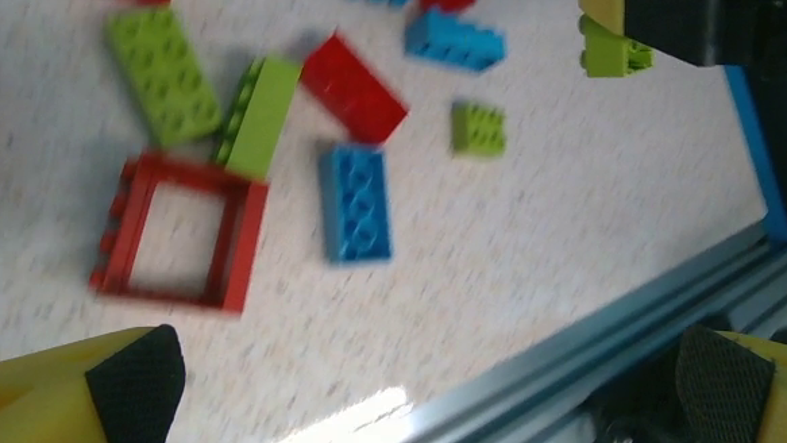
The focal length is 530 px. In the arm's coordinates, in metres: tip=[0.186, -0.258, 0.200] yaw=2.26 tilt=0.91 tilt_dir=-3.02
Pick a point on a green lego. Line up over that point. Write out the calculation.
Green lego: at (155, 56)
Going straight down, the gripper lands at: (198, 319)
Gap right in the picture ~ -0.036 m
Gap up in the picture ~ 0.119 m
Picture right, in the arm's axes = (cos(yaw), sin(yaw)) = (cos(2.26), sin(2.26)) = (-0.636, 0.772)
Picture up, in the arm's axes = (-sin(yaw), cos(yaw)) = (-0.772, -0.636)
Move = gap right * picture right + gap up * picture up = -0.036 * (-0.636, 0.772) + 0.119 * (-0.772, -0.636) = (-0.069, -0.103) m
New position = tip + move = (0.186, -0.258) + (-0.069, -0.103) = (0.117, -0.361) m
Length of the move = sqrt((-0.069)**2 + (-0.103)**2) = 0.124 m
Lined up to begin with (within 0.02 m)? 0.124 >= 0.02, so no
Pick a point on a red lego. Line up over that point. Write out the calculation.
Red lego: at (245, 197)
Going straight down, the gripper lands at: (198, 319)
Gap right in the picture ~ 0.010 m
Gap up in the picture ~ 0.056 m
Picture right, in the arm's axes = (cos(yaw), sin(yaw)) = (cos(2.26), sin(2.26)) = (-0.636, 0.772)
Picture up, in the arm's axes = (-sin(yaw), cos(yaw)) = (-0.772, -0.636)
Move = gap right * picture right + gap up * picture up = 0.010 * (-0.636, 0.772) + 0.056 * (-0.772, -0.636) = (-0.050, -0.028) m
New position = tip + move = (0.186, -0.258) + (-0.050, -0.028) = (0.136, -0.286) m
Length of the move = sqrt((-0.050)**2 + (-0.028)**2) = 0.057 m
Lined up to begin with (within 0.02 m)? 0.057 >= 0.02, so no
